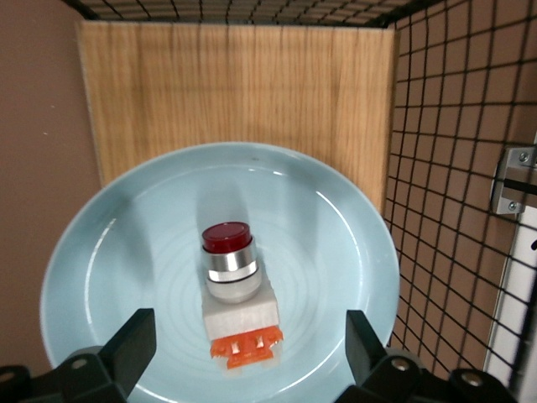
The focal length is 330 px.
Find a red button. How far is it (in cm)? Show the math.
Location: (229, 238)
Endpoints: (203, 242), (250, 232)
Span in the image = √((250 - 203)² + (242 - 232)²) = 48 px
Real span ≈ 2.4 cm
Distance = focal length × real span / span in the image = 330 × 2.4 / 48 = 16.5 cm
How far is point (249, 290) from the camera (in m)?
0.17
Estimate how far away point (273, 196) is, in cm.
17.1
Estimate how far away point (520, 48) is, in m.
0.35
